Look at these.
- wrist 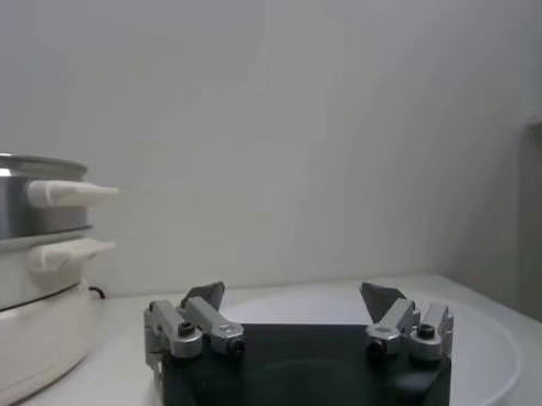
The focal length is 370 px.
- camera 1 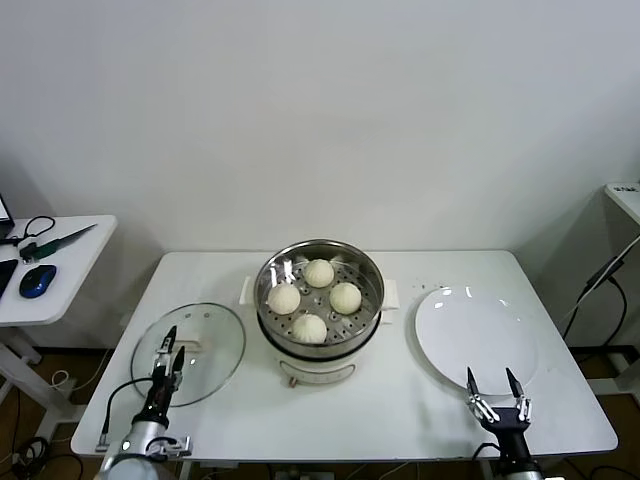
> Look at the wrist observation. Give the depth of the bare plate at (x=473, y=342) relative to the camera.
The camera is 33.0 centimeters from the bare plate at (x=473, y=342).
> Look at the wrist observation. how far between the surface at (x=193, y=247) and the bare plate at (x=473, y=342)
It's about 48.7 centimeters.
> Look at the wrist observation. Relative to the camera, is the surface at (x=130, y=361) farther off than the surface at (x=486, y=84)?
Nope.
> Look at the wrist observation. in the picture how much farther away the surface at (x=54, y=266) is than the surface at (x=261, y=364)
Approximately 19.1 centimeters.
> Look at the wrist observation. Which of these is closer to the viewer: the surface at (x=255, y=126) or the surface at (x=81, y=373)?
It's the surface at (x=81, y=373).
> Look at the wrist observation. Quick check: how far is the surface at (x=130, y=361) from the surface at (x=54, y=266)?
My estimate is 14.2 centimeters.
